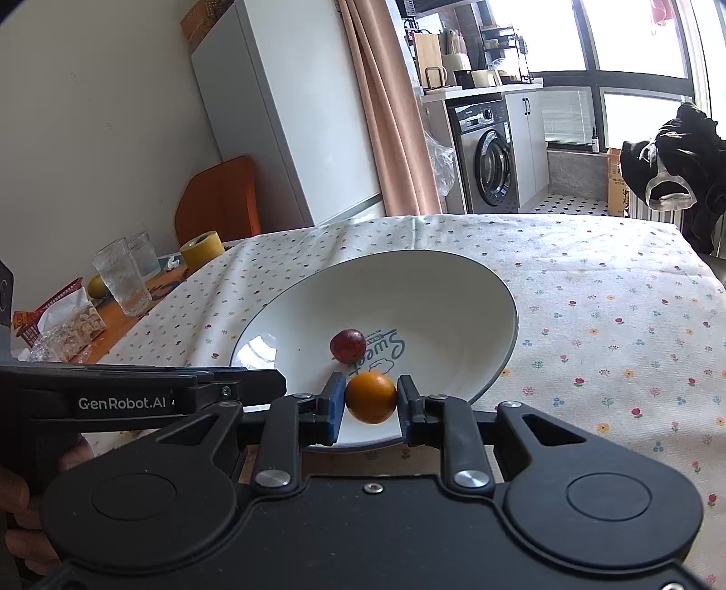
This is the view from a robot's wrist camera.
the depth at pixel [219, 162]? Reply in plain English.
The z-distance from the camera to pixel [219, 162] is 50.4 inches.
Pixel [532, 169] and pixel [219, 162]: distance? Reply in plain English.
Pixel [219, 162] lies at a distance from pixel [532, 169] of about 78.0 inches.
What distance is pixel [643, 366] from the camera at? Reply in plain English.
From the lens, pixel [643, 366] is about 6.7 inches away.
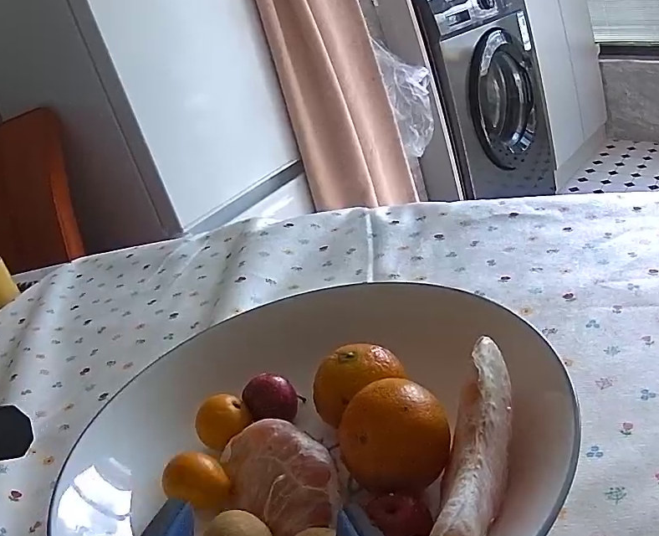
the depth at pixel [228, 52]? Reply in plain English.
The z-distance from the camera to pixel [228, 52] is 44.2 inches.
Pixel [538, 65] and pixel [559, 28]: distance? Reply in plain English.
Pixel [559, 28] lies at a distance from pixel [538, 65] of about 11.3 inches.
What distance is pixel [4, 30] from the camera at? Reply in plain English.
From the lens, pixel [4, 30] is about 42.8 inches away.
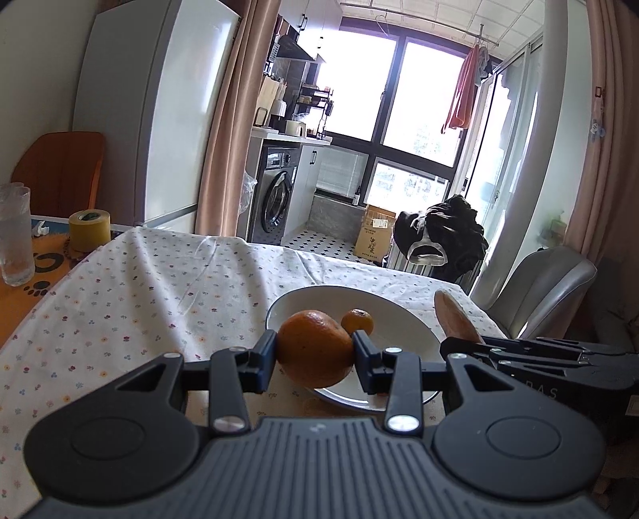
the depth at pixel [259, 59]? Reply in plain English.
The z-distance from the camera to pixel [259, 59] is 41.5 inches.
Pixel [195, 239] and pixel [259, 59]: distance? Reply in plain English.
Pixel [259, 59] lies at a distance from pixel [195, 239] of about 39.7 inches.
What distance is pixel [421, 266] from the camera at? Reply in plain English.
From the lens, pixel [421, 266] is about 52.1 inches away.
